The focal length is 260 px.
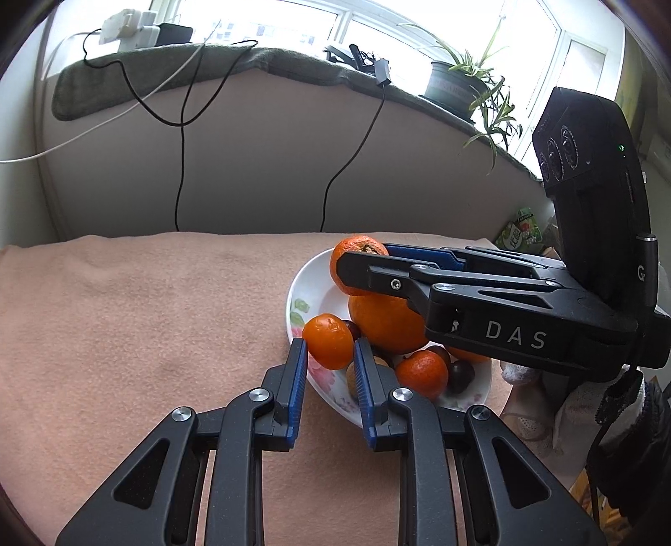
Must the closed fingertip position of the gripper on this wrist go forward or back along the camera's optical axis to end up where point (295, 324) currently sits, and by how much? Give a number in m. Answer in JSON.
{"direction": "forward", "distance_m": 0.032}

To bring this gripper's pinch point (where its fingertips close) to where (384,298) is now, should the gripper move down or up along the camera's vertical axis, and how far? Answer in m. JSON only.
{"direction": "up", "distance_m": 0.022}

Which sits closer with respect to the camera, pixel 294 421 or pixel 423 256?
pixel 294 421

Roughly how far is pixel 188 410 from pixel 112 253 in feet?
0.688

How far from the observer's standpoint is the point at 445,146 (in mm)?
421

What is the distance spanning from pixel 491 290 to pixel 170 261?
0.763 feet

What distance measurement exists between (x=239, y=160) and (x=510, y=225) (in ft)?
2.772

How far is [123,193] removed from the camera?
0.271 m

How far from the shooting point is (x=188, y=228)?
0.357m

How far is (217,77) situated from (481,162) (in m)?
0.552

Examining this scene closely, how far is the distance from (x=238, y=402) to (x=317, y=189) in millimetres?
375

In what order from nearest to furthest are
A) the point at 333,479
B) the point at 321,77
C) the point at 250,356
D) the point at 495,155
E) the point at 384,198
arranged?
the point at 333,479 < the point at 250,356 < the point at 321,77 < the point at 495,155 < the point at 384,198

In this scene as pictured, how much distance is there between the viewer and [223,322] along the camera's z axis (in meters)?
0.179

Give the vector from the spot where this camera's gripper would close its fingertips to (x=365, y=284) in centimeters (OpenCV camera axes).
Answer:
(1.8, -3.2, 0.1)

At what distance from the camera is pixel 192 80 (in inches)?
8.32

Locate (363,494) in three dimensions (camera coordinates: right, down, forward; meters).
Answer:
(0.020, 0.133, 0.118)

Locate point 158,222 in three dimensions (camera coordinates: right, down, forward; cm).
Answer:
(-26.6, -8.8, 32.8)

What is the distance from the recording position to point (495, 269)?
12.5cm

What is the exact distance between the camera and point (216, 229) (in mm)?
381

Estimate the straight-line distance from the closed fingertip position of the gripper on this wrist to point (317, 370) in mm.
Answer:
27

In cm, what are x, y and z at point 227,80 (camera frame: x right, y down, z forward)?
(-12.8, -24.6, 23.1)

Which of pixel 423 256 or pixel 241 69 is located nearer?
pixel 423 256

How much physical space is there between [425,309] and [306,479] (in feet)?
0.403

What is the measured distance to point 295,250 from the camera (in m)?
0.260

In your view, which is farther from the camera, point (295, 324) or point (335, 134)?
point (335, 134)

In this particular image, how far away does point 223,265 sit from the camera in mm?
215

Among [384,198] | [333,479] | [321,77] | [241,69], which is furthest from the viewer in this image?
[384,198]
